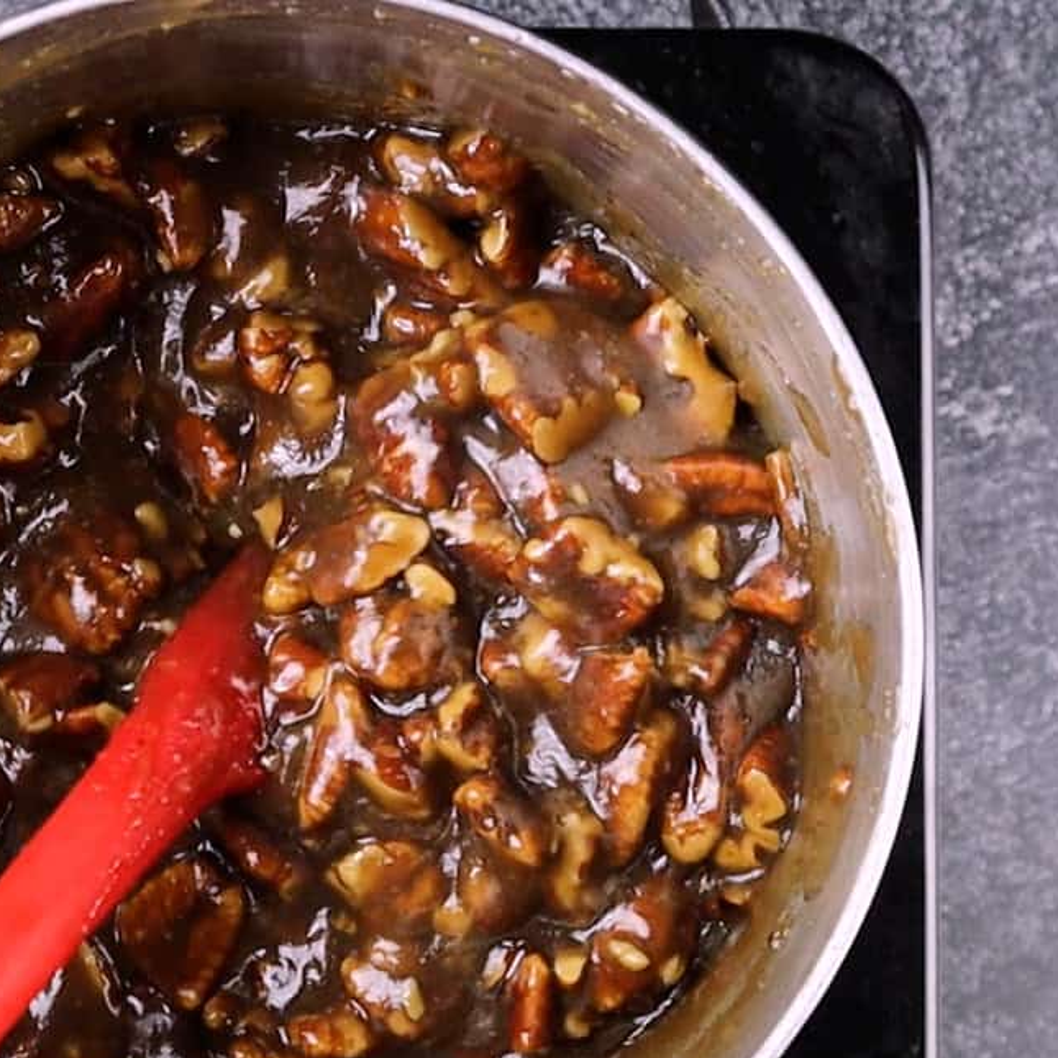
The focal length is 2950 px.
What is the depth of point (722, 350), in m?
0.47
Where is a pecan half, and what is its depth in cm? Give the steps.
Pixel: (537, 381)
Edge pixels: (492, 319), (583, 442)
Size in pixels = sqrt((583 - 492)^2 + (442 - 319)^2) = 153 px
Actual size: about 2.4 cm
Depth = focal length * actual size / size in pixels = 2950 * 2.4 / 153 = 46.3 cm
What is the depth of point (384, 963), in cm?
46.4
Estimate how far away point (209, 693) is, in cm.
45.6
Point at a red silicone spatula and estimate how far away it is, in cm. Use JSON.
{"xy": [66, 876], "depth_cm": 43.4}
